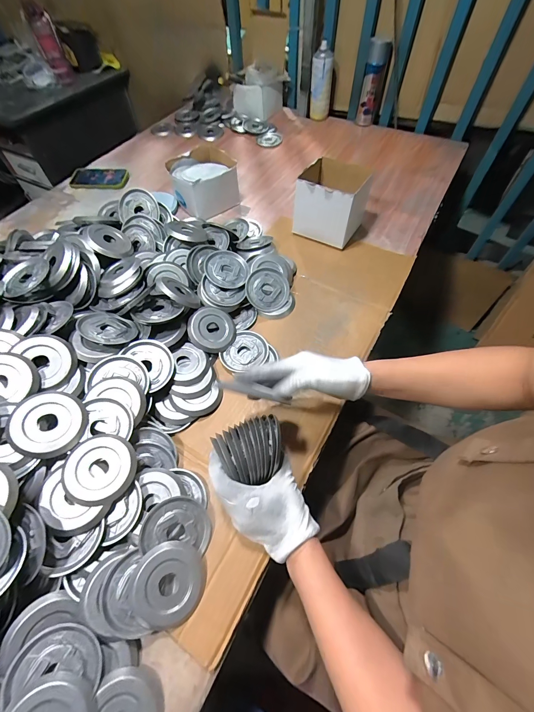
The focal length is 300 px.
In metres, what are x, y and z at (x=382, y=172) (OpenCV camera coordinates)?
(0.322, -0.510, 0.830)

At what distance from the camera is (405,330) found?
1.419 m

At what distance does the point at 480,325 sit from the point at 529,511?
4.834 ft

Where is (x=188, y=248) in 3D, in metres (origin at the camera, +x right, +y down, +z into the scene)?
(-0.159, -0.217, 0.601)

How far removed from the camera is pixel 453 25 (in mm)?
704

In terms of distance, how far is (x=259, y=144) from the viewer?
107.8 centimetres

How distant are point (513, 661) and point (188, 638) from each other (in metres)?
0.321

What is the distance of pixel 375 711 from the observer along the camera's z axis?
0.816 feet

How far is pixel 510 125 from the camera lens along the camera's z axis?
92.6 cm

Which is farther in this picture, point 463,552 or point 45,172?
point 45,172

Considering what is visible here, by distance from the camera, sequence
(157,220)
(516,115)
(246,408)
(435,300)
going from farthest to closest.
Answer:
(435,300), (516,115), (157,220), (246,408)

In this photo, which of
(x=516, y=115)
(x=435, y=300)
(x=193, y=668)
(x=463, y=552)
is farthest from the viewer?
(x=435, y=300)

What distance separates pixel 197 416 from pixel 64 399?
7.11 inches

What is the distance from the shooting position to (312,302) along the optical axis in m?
0.611

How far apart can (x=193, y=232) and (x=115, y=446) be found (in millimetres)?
432

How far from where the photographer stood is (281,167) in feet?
3.110

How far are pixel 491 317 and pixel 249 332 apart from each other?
1323 millimetres

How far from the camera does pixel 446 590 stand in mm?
226

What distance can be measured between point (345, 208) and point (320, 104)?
0.844 meters

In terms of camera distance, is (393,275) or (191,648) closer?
(191,648)

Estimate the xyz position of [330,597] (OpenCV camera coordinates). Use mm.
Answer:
(65, 250, 310)

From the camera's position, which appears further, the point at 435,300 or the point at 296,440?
the point at 435,300

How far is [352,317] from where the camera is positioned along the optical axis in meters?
0.585
